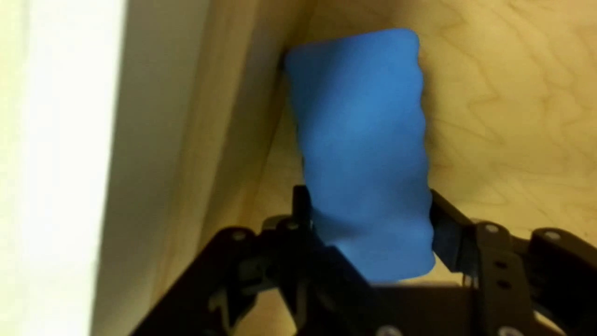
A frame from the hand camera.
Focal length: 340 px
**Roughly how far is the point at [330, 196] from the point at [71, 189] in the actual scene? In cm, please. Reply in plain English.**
distance from the point at [330, 196] to the point at [71, 189] is roughly 10.0 cm

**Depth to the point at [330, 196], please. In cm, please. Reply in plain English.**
Measured from the camera, the point at [330, 196] is 14.6 cm away.

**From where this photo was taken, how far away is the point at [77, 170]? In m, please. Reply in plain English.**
The distance between the lens and the point at [77, 170] is 0.062 m.

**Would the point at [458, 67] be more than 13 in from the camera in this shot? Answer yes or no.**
no

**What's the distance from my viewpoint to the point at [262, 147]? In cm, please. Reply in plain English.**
From where the picture was taken, the point at [262, 147] is about 17.8 cm away.

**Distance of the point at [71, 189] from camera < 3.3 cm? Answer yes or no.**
no

